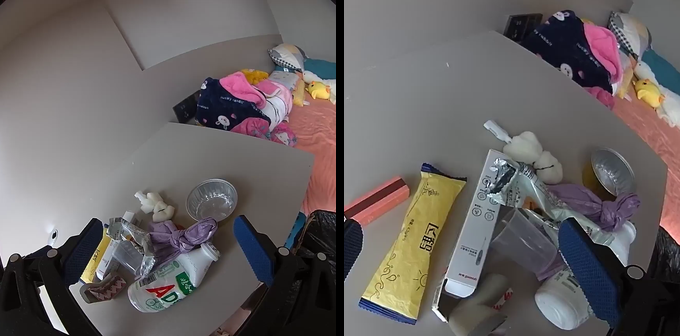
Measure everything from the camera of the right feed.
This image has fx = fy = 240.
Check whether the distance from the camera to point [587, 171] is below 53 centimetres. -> yes
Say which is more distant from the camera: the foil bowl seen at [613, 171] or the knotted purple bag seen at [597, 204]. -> Farther: the foil bowl
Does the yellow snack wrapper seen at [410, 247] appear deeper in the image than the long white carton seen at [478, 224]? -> no
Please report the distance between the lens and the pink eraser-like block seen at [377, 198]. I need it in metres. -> Its depth is about 0.186 metres.
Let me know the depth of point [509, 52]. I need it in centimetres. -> Point [509, 52] sits about 45.3 centimetres away.
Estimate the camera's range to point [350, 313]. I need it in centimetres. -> 13.7 centimetres or so.
